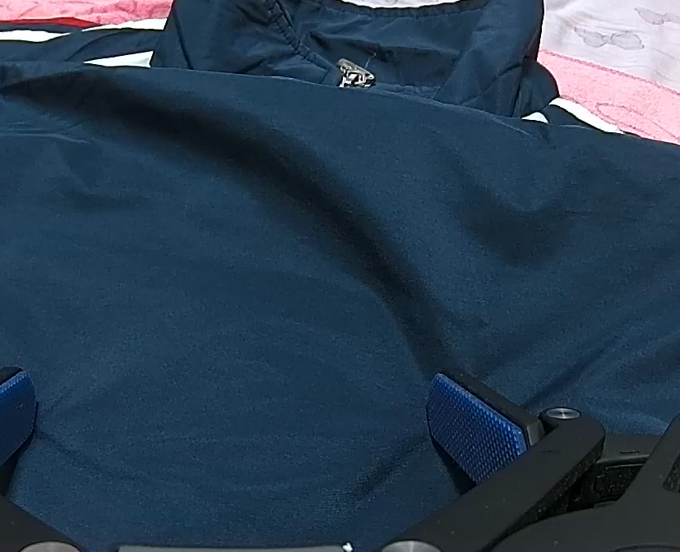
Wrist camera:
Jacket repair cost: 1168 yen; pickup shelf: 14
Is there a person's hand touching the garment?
No, there's no hand in view, only the gripper.

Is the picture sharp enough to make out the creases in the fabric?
Yes, the soft folds and their shadows can be made out, though the image is slightly grainy.

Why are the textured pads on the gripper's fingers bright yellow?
They're blue, not yellow.

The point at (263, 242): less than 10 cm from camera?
No

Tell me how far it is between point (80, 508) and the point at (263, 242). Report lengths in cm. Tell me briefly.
9.1 cm or so.

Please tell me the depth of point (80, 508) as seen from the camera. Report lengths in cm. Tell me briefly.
Estimated at 12.0 cm.

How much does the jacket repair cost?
The jacket repair costs 1168 yen.

